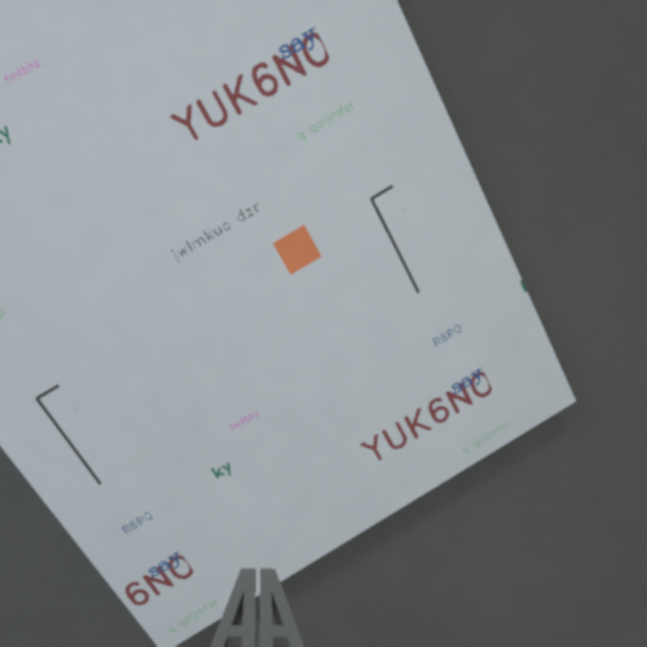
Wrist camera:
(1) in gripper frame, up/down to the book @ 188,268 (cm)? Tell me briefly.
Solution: Target offset 7.6 centimetres up.
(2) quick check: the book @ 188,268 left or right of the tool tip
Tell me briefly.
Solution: Easy: left.
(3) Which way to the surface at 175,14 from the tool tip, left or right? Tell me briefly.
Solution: Left, that's it.
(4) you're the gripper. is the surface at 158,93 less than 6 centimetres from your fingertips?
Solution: nope
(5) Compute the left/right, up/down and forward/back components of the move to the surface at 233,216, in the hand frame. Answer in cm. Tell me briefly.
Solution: The fingertips need to go 0.7 centimetres to the left, 9.1 centimetres up and 4.1 centimetres forward.
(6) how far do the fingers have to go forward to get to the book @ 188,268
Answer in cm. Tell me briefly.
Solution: Close to 3.7 centimetres.
